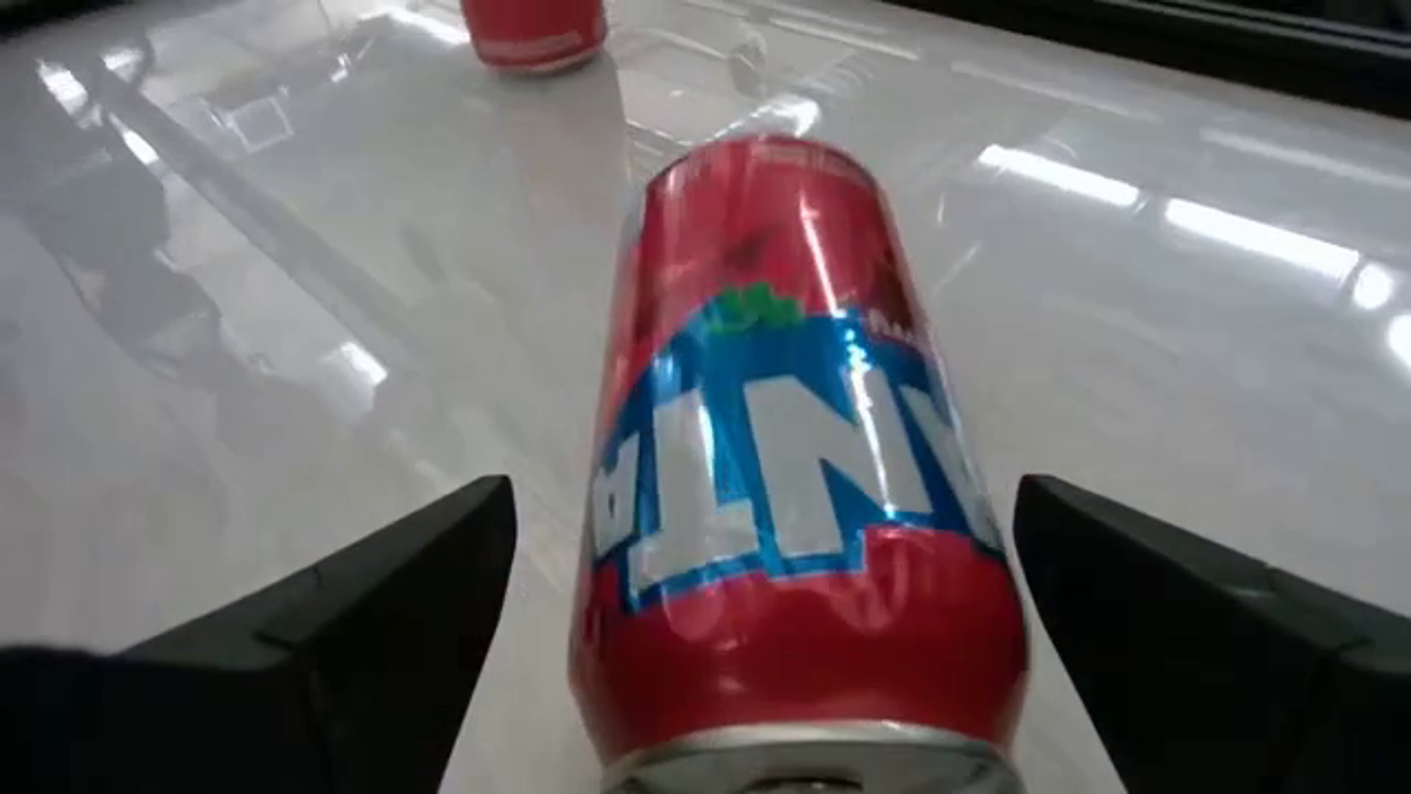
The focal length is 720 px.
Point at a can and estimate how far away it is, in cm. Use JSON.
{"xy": [801, 653], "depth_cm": 7.2}
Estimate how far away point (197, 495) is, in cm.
18.5
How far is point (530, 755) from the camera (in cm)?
13.3
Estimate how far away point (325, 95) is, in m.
0.357
